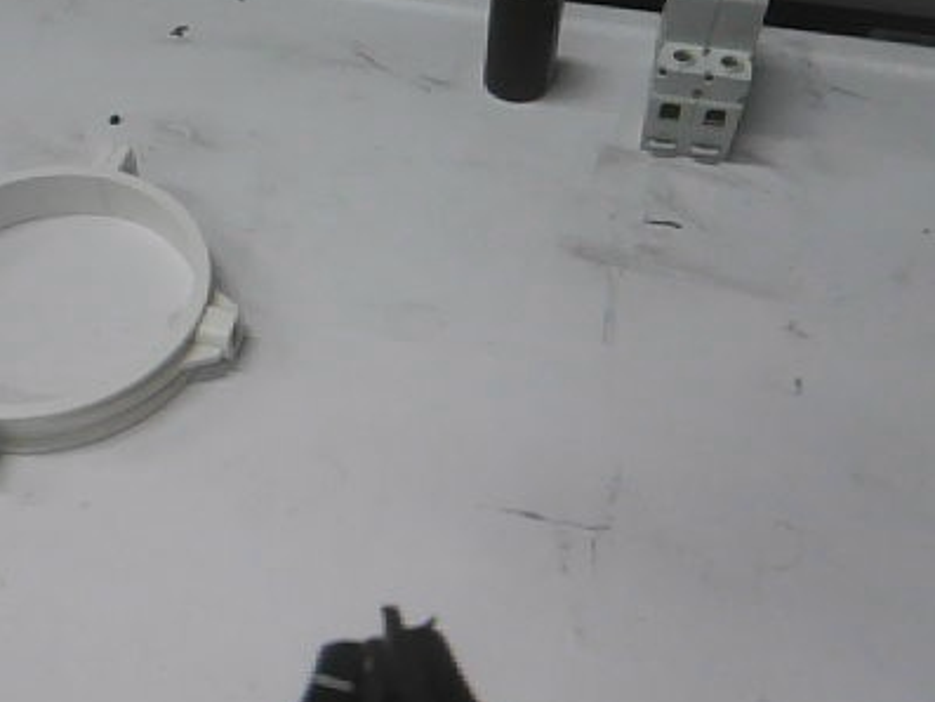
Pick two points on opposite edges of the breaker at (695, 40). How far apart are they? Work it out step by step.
Physical span ≈ 3.7 cm
Edge pixels: (657, 33), (752, 52)
Span in pixels = √((752 - 657)² + (52 - 33)²) = 97 px
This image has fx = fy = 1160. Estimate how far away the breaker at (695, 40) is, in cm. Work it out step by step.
Distance = focal length × physical span / span in pixels = 1160 × 3.7 / 97 = 44.2 cm
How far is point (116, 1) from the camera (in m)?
0.550
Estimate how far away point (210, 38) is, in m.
0.532
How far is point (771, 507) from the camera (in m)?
0.381
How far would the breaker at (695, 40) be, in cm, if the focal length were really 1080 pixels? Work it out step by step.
Distance = focal length × physical span / span in pixels = 1080 × 3.7 / 97 = 41.2 cm
